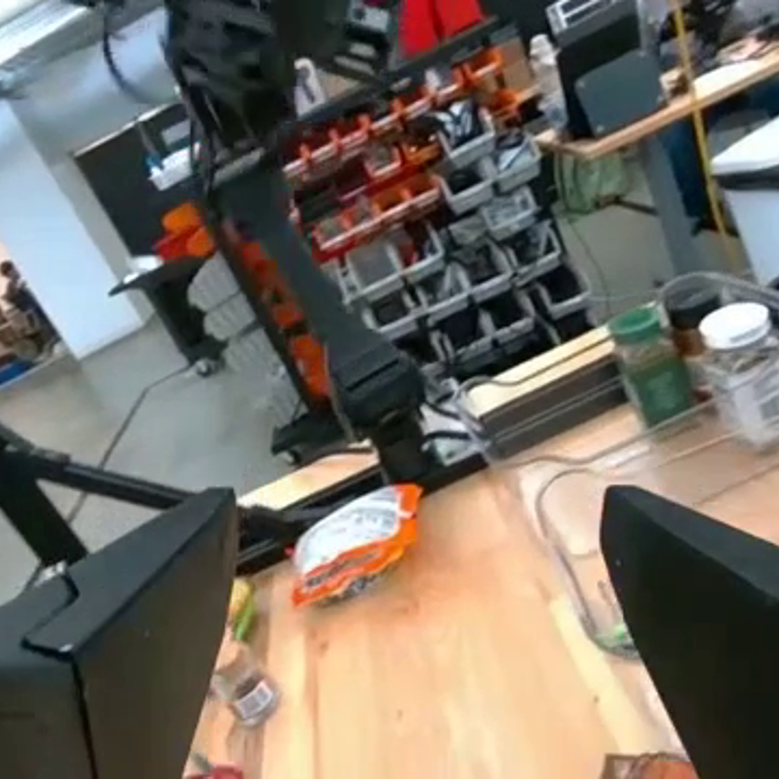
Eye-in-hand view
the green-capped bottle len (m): 0.099
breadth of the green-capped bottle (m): 0.046
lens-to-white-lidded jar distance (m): 0.508
